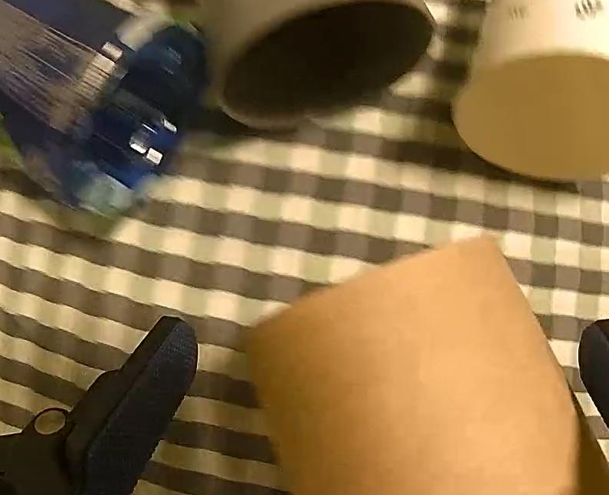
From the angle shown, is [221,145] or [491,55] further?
[221,145]

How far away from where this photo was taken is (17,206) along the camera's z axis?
0.170 m

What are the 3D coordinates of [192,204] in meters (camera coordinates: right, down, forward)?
(-0.040, -0.015, 0.166)

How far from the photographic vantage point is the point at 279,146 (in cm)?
16.8

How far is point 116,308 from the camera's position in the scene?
161mm

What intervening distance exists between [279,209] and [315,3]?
3.00 inches

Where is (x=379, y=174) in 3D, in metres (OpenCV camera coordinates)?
(0.026, -0.026, 0.163)

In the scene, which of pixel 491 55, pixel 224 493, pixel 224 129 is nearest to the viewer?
pixel 491 55

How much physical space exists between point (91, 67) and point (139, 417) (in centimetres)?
8.3

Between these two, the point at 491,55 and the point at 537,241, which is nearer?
the point at 491,55

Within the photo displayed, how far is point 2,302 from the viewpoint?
0.165 meters

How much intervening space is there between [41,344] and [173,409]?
0.303ft

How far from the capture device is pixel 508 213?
0.158 meters

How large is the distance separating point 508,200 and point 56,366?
18.1cm

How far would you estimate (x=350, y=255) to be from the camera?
160 mm

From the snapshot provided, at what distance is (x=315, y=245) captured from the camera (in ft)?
0.528

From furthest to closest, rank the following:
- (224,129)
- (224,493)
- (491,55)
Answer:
(224,129), (224,493), (491,55)

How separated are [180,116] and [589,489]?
17.2 centimetres

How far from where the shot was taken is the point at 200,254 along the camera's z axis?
16.3 centimetres

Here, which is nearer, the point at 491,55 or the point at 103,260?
the point at 491,55

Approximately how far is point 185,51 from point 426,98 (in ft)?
0.294

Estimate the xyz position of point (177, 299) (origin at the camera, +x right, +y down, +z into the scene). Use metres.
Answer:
(-0.045, 0.019, 0.161)

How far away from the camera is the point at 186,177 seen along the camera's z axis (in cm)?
16.8
